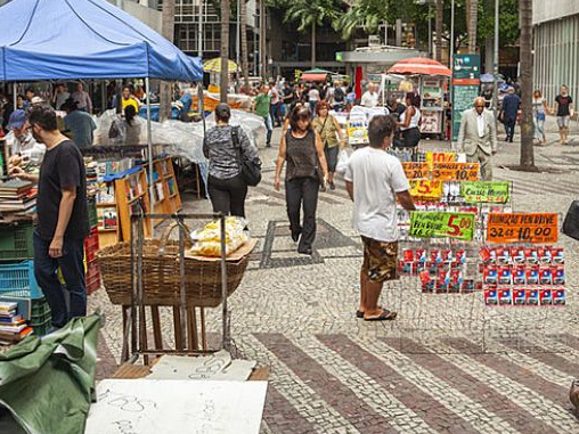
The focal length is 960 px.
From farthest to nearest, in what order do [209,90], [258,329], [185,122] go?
[209,90] → [185,122] → [258,329]

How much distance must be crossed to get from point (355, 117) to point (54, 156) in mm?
13823

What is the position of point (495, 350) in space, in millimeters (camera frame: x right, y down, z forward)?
(1612, 1045, 7595)

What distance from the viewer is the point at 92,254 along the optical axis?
32.5 feet

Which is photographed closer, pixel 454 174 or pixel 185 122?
pixel 454 174

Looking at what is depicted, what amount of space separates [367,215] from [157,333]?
2389 mm

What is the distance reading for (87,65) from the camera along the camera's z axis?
10125mm

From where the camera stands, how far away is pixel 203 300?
19.7ft

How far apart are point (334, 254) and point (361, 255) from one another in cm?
33

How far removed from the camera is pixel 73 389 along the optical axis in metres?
4.34

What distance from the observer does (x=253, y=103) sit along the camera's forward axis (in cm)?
3123

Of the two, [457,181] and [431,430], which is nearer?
[431,430]

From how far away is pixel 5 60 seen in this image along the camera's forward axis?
9.93 meters

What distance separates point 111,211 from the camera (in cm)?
1081

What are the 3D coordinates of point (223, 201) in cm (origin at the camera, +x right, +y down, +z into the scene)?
(-73, -18, 1068)

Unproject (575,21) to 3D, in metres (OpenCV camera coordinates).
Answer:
(12.24, -8.41, 41.58)

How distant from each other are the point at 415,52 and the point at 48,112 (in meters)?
28.5

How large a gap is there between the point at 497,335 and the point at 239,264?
9.53 feet

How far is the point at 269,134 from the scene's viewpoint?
2766 cm

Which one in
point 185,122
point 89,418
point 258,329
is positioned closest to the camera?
point 89,418

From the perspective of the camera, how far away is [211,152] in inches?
417

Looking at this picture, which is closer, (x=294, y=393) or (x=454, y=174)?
(x=294, y=393)

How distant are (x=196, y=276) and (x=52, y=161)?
174 centimetres
